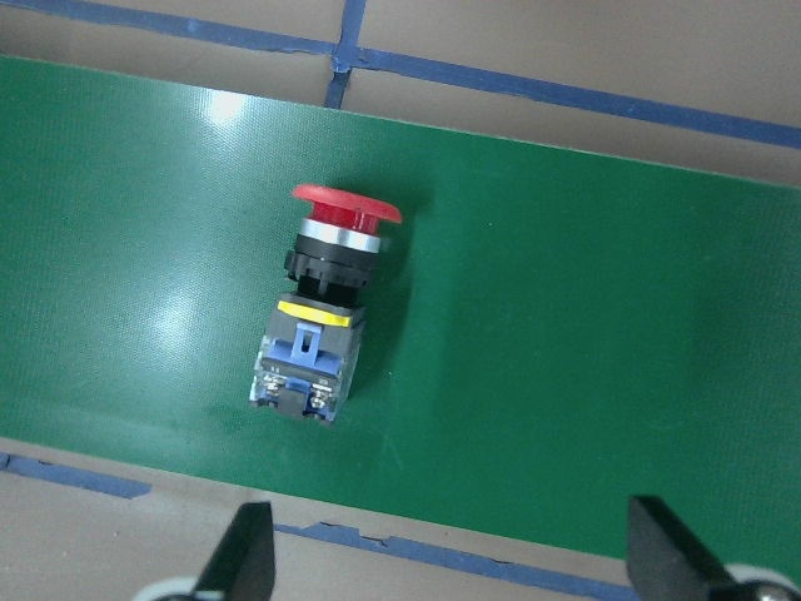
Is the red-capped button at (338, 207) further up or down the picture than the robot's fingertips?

In the picture, the red-capped button at (338, 207) appears further up.

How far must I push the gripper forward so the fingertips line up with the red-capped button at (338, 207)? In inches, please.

Measured along the approach axis, the fingertips are short of the red-capped button at (338, 207) by 1.8 inches.

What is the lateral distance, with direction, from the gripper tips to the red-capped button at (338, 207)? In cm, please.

The lateral shift required before the jaws line up with the red-capped button at (338, 207) is 3.4 centimeters left.

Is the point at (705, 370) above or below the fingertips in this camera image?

The point at (705, 370) appears above the fingertips in the camera image.

